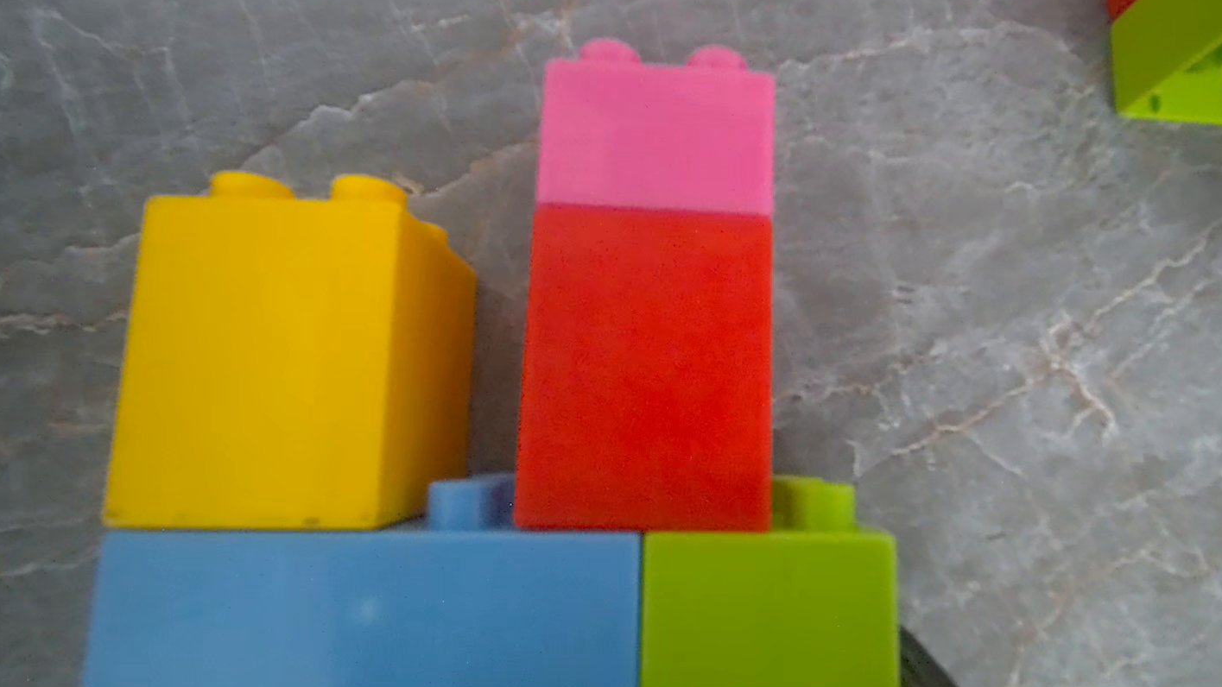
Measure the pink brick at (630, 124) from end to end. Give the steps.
Actual span: about 3.1 cm
Opposite edges: (541, 120), (773, 131)
Apparent span = sqrt((773 - 541)^2 + (131 - 120)^2) = 232 px
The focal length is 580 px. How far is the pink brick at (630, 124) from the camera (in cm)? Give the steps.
Depth = focal length * actual span / apparent span = 580 * 3.1 / 232 = 7.8 cm
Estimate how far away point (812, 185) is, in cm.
11.2
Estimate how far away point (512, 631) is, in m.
0.069
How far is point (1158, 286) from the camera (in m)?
0.113
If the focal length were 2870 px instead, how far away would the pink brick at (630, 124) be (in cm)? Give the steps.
Depth = focal length * actual span / apparent span = 2870 * 3.1 / 232 = 38.3 cm
